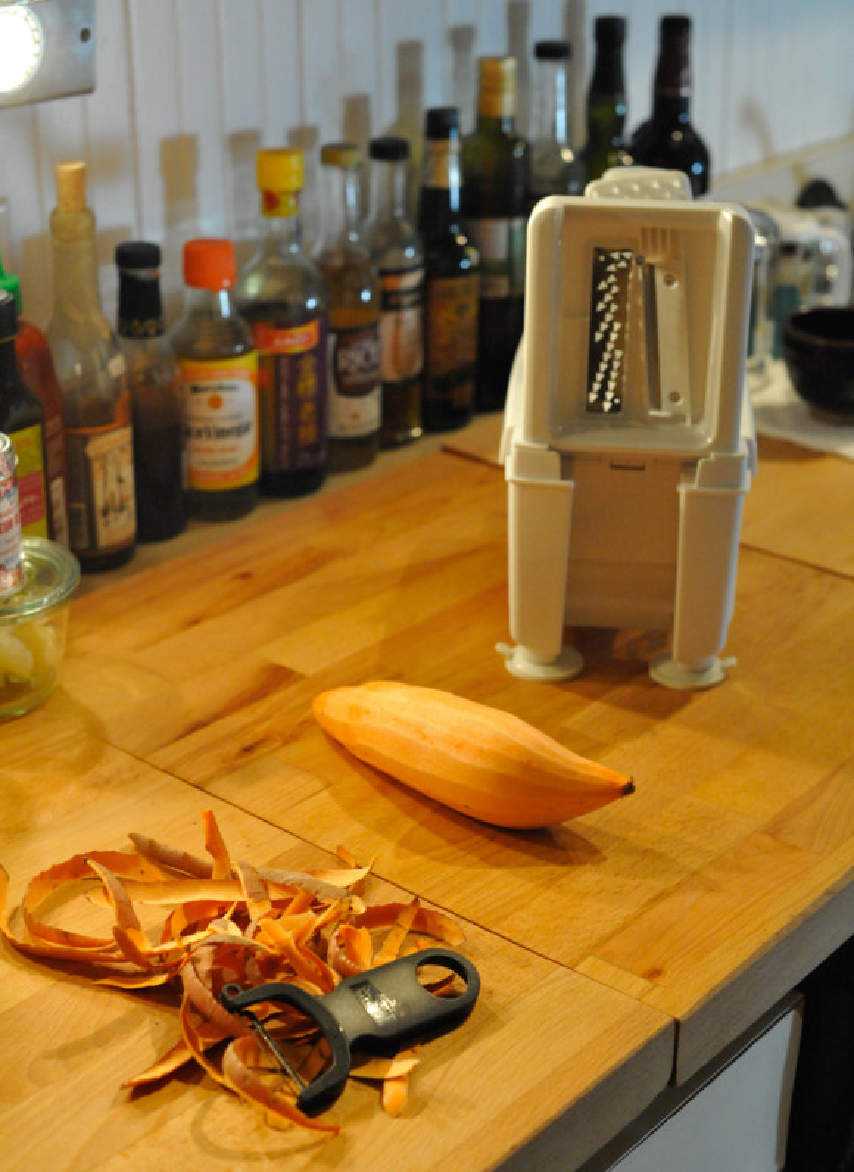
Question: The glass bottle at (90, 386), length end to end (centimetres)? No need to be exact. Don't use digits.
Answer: Twenty-six centimetres

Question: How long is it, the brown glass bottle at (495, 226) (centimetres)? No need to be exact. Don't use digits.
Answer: Twenty-six centimetres

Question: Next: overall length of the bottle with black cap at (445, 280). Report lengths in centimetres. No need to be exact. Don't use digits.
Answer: Twenty-four centimetres

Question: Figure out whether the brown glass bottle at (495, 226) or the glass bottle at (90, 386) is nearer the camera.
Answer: The glass bottle

